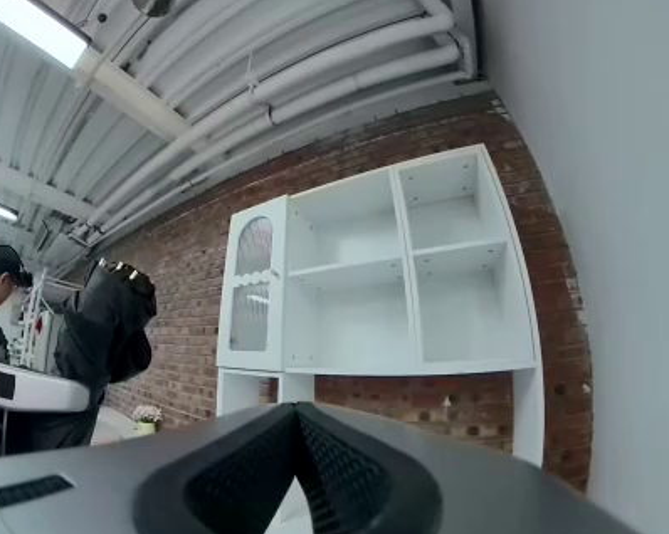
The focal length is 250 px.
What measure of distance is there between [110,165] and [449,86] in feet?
9.541

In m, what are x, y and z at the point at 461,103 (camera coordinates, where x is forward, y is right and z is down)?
(1.183, 0.684, -0.859)

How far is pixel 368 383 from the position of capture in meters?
0.936

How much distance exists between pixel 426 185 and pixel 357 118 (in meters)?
0.772

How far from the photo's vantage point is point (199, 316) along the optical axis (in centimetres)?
143.0

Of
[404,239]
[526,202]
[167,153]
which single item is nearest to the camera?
[404,239]

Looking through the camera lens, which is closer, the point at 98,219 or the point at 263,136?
the point at 263,136

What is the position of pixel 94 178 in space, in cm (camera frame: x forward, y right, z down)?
(199.2, -255.2, -102.5)

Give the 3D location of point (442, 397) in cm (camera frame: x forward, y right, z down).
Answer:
(82.2, 39.6, 45.4)

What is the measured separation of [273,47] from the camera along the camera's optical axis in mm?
1243

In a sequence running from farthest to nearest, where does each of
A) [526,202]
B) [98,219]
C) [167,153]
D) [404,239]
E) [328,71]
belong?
[98,219], [167,153], [328,71], [526,202], [404,239]

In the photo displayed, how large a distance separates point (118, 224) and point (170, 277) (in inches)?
48.27

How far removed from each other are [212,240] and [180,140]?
695mm

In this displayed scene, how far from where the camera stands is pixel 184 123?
1545 mm

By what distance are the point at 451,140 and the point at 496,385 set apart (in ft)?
3.515

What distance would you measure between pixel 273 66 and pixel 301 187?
815 millimetres

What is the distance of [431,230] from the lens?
0.963m

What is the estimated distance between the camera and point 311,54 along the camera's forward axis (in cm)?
129.2

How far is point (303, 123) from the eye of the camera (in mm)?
1353

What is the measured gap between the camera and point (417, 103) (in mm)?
1281

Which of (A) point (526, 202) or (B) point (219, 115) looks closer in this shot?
(A) point (526, 202)

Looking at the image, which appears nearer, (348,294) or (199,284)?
(348,294)

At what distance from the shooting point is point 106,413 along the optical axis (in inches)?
54.42
